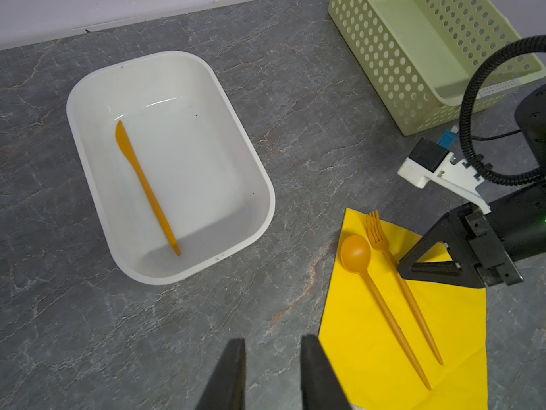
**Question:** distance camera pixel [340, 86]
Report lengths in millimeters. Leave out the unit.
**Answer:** 432

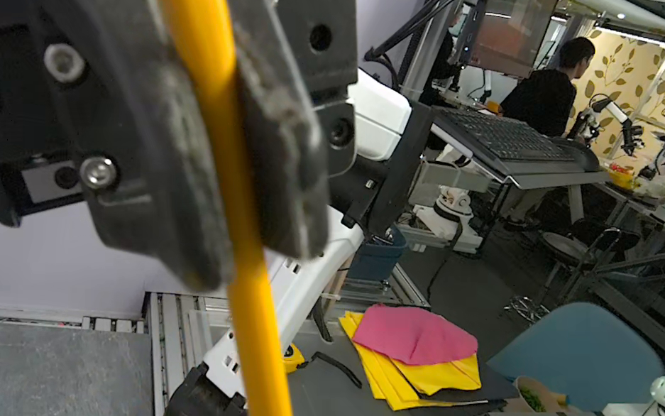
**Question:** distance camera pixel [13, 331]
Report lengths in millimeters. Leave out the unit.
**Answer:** 578

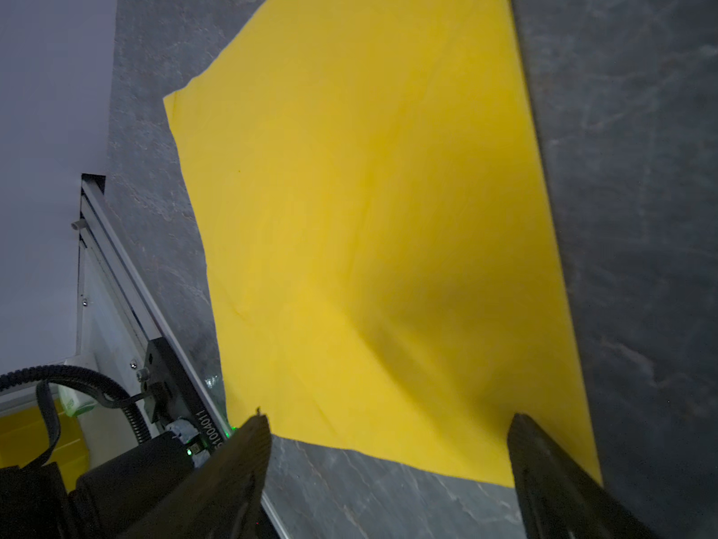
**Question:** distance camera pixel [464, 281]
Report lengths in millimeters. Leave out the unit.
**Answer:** 99

